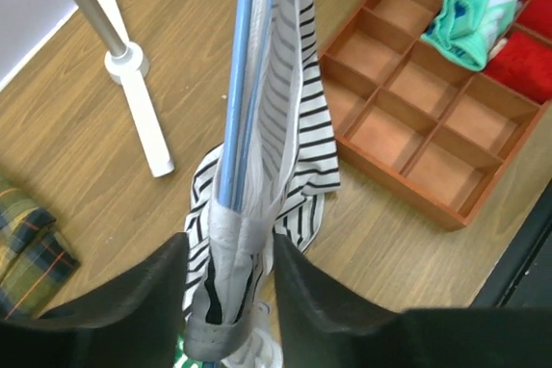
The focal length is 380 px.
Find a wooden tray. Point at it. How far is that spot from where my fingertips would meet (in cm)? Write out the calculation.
Where the fingertips would meet: pixel (230, 241), depth ~ 14.9 cm
Wooden tray: pixel (429, 126), depth ~ 46.5 cm
Ahead = object depth - fingertip depth = 46.5 - 14.9 = 31.6 cm
Right of the fingertips ~ 23.3 cm
Down from the fingertips ~ -10.2 cm
Straight-line distance = sqrt(ahead**2 + right**2 + down**2) = sqrt(31.6**2 + 23.3**2 + (-10.2)**2) = 40.6 cm
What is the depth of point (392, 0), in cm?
54.2
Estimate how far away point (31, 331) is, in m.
0.04
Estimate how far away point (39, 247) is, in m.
0.48
